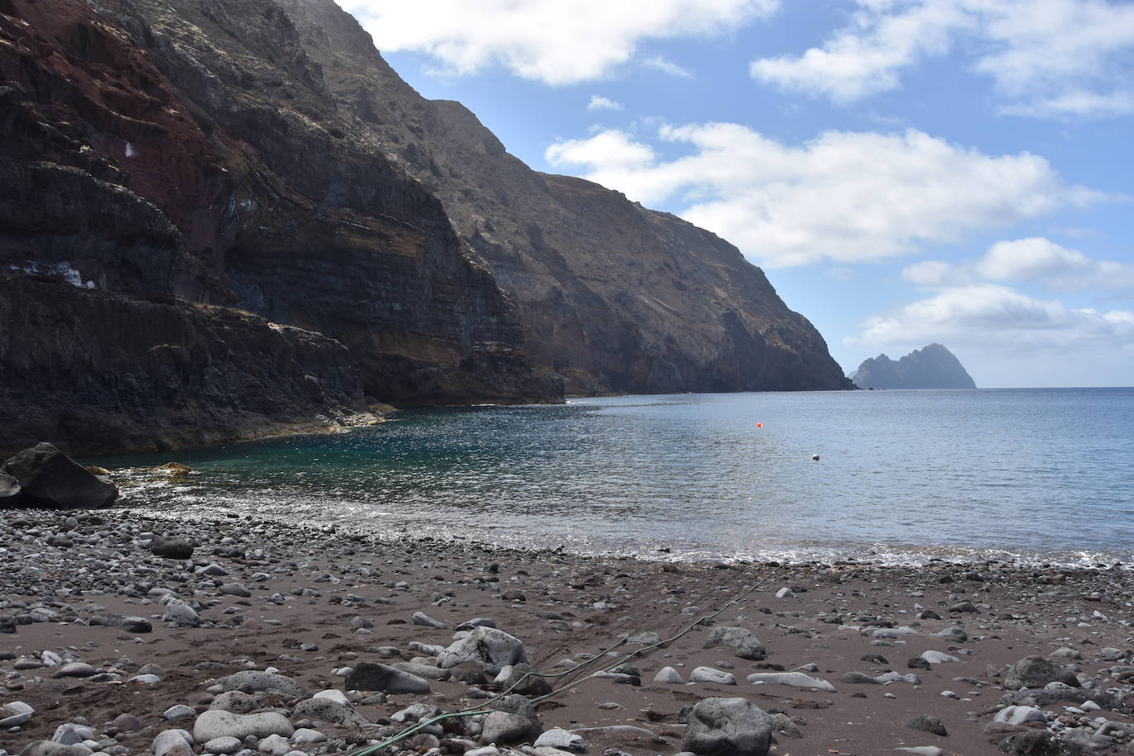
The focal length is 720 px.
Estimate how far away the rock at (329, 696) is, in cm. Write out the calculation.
Opposite edges: (313, 695), (350, 703)
Actual size ≈ 34.7 cm
Size in pixels = √((350 − 313)² + (703 − 695)²) = 38 px
Depth = focal length × actual size ÷ size in pixels = 720 × 34.7 ÷ 38 = 657.5 cm
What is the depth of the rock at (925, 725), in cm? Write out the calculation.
Opposite edges: (907, 723), (948, 733)
Actual size ≈ 39.2 cm
Size in pixels = √((948 − 907)² + (733 − 723)²) = 42 px
Depth = focal length × actual size ÷ size in pixels = 720 × 39.2 ÷ 42 = 672.0 cm
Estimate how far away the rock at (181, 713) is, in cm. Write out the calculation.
Opposite edges: (162, 716), (196, 712)
Actual size ≈ 28.6 cm
Size in pixels = √((196 − 162)² + (716 − 712)²) = 34 px
Depth = focal length × actual size ÷ size in pixels = 720 × 28.6 ÷ 34 = 605.6 cm
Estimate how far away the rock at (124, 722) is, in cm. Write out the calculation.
Opposite edges: (110, 724), (143, 724)
Actual size ≈ 26.3 cm
Size in pixels = 143 − 110 = 33 px
Depth = focal length × actual size ÷ size in pixels = 720 × 26.3 ÷ 33 = 573.8 cm
